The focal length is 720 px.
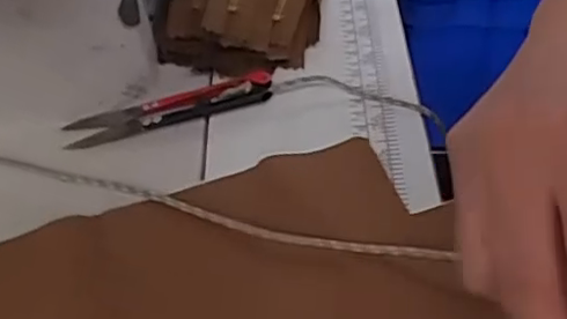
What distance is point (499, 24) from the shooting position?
0.577 m

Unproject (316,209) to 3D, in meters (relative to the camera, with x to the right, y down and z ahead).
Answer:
(0.016, 0.022, 0.326)

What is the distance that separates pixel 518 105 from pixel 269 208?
0.141 m

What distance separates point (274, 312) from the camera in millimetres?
301

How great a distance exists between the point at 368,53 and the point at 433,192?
0.108 metres

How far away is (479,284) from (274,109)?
17.7 cm

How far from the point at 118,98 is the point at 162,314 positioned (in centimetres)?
12.8

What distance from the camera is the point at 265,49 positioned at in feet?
1.287

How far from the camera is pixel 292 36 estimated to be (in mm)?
408

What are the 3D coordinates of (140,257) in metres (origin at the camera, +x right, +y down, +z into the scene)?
(-0.060, 0.041, 0.323)

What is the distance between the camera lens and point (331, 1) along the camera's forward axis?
0.444 meters

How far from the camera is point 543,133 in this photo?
207 mm

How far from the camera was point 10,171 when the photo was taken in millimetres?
366

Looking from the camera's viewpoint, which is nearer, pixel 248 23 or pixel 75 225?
pixel 75 225

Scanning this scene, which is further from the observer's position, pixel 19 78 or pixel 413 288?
pixel 19 78

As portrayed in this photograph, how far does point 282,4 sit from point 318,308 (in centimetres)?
19.5

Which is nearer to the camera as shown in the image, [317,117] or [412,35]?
[317,117]

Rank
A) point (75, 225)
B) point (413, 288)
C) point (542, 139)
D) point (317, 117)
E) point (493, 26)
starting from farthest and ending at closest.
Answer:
point (493, 26)
point (317, 117)
point (75, 225)
point (413, 288)
point (542, 139)

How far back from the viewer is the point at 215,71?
0.401 m

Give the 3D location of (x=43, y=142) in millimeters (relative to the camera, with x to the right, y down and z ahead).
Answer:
(-118, -9, 376)

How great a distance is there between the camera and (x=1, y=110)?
1.241ft

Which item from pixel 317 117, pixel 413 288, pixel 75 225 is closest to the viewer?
pixel 413 288

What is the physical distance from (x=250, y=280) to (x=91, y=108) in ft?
0.439
